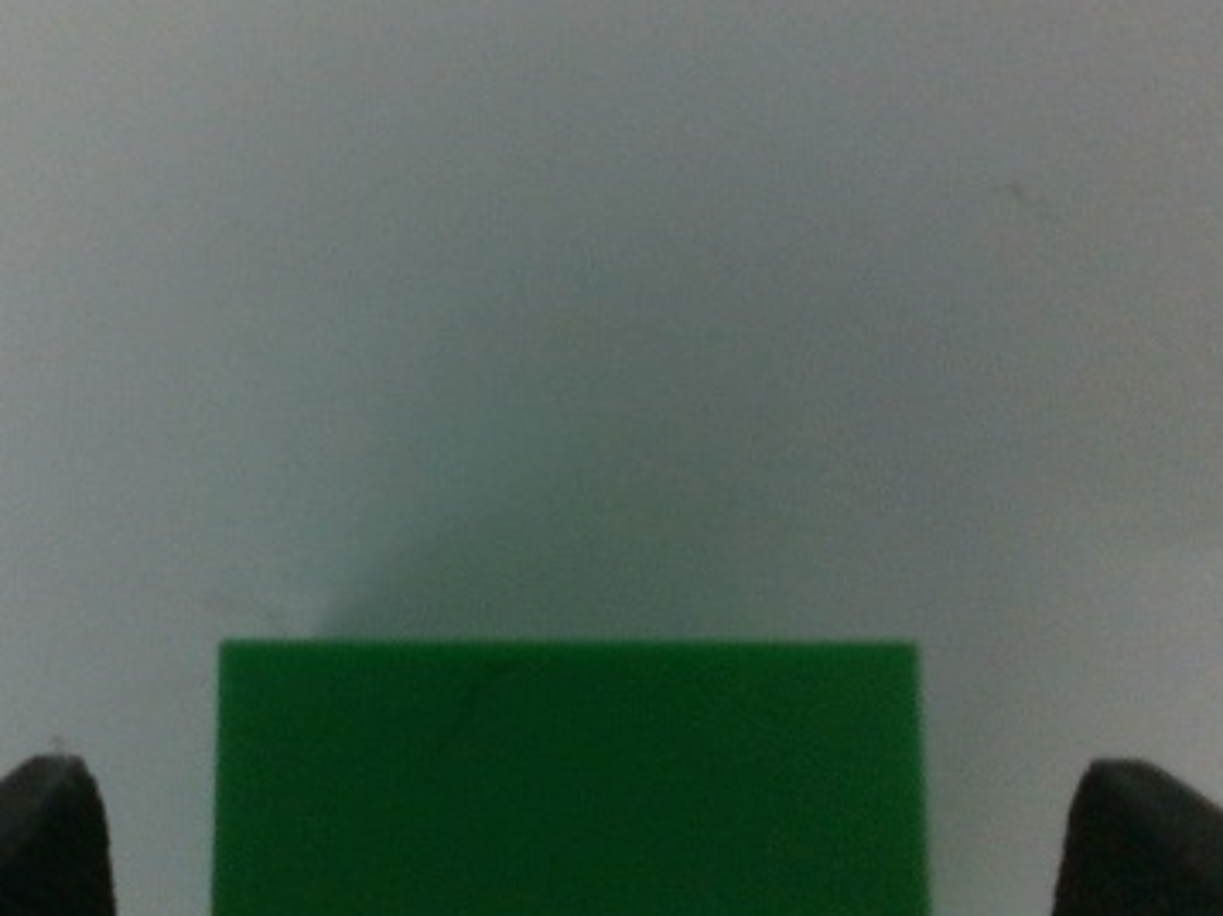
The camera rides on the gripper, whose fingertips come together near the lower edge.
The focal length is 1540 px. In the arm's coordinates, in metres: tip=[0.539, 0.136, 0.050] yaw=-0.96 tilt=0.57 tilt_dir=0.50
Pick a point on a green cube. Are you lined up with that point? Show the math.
Green cube: pixel (568, 863)
Going straight down, the gripper lands at: (568, 899)
Gap right in the picture ≈ 0.000 m
Gap up in the picture ≈ 0.003 m
Picture right, in the arm's axes = (cos(yaw), sin(yaw)) = (cos(-0.96), sin(-0.96)) = (0.574, -0.819)
Picture up, in the arm's axes = (-sin(yaw), cos(yaw)) = (0.819, 0.574)
Move = gap right × picture right + gap up × picture up = 0.000 × (0.574, -0.819) + 0.003 × (0.819, 0.574) = (0.002, 0.002) m
Target = tip + move = (0.539, 0.136) + (0.002, 0.002) = (0.541, 0.138) m
Distance to move = √(0.002² + 0.002²) = 0.003 m
Lined up (within 0.02 m)? 0.003 < 0.02, so yes
